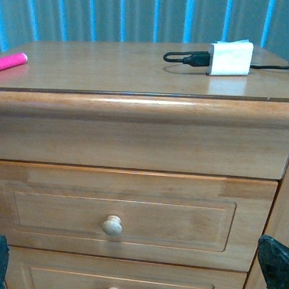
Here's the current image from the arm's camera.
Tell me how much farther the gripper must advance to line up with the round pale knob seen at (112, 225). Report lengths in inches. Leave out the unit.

9.0

